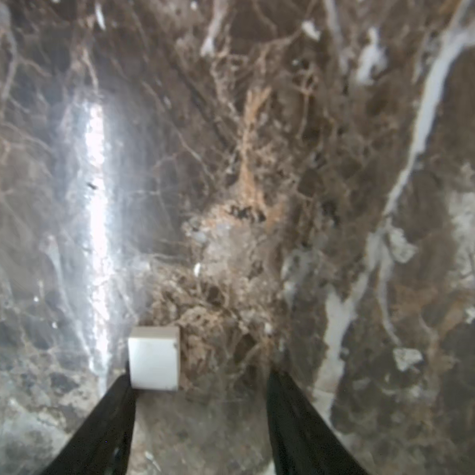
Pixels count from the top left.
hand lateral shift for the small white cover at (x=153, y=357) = left by 2 cm
